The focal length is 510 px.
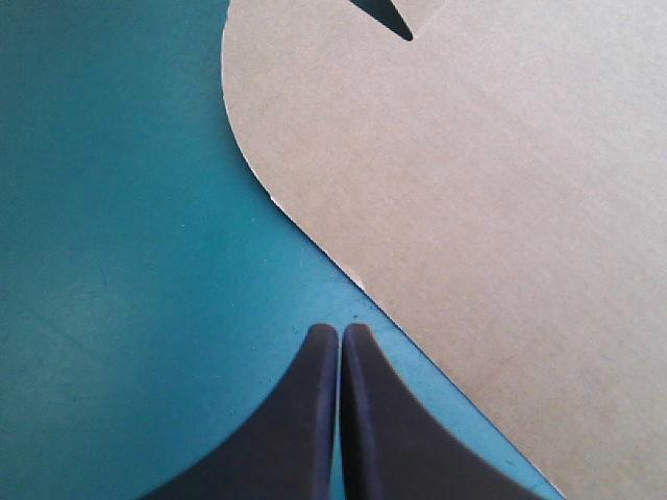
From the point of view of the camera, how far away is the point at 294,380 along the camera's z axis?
92 mm

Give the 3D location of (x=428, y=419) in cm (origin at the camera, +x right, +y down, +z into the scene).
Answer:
(1.5, 3.0, 8.1)

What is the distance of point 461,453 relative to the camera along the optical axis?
0.233 ft

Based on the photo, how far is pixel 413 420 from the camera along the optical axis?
0.080m

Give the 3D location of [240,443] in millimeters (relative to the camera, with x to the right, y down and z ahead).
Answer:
(-13, 30, 72)

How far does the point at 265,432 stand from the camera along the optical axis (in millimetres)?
75

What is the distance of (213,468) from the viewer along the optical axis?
65mm

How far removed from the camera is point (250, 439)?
73 mm

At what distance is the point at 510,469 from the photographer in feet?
0.648

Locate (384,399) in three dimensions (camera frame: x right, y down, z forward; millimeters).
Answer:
(9, 29, 86)

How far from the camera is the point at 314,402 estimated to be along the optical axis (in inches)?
3.32

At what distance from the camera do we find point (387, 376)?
0.307 ft
